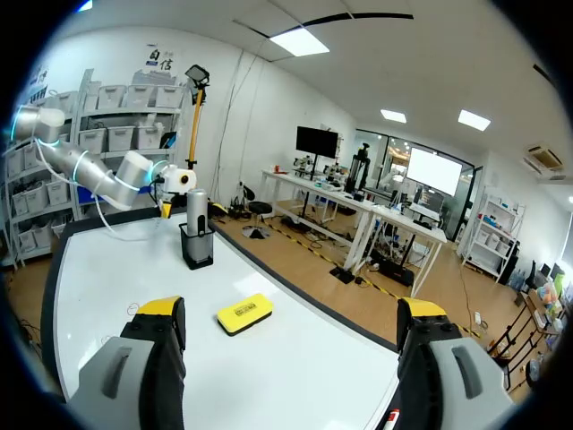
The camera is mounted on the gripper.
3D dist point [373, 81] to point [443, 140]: 3.08 m
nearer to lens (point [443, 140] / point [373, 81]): Point [373, 81]
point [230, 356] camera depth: 0.24 m
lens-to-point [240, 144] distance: 2.69 m
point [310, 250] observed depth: 2.27 m
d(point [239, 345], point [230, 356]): 0.03 m
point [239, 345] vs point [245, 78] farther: Point [245, 78]
